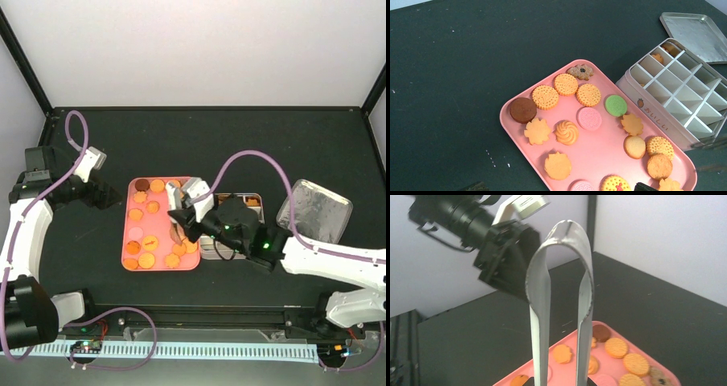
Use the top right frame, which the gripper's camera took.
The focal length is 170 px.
The divided tin at [652, 115] lies at roughly thirty-two centimetres from the camera.
The pink tray at [596, 147] lies at roughly twenty-nine centimetres from the camera.
The spot at [396, 131] lies at roughly twenty-six centimetres from the camera.
The spot at [670, 101] lies at roughly thirty-one centimetres from the camera.
The spot at [596, 61] lies at roughly thirty-nine centimetres from the camera.
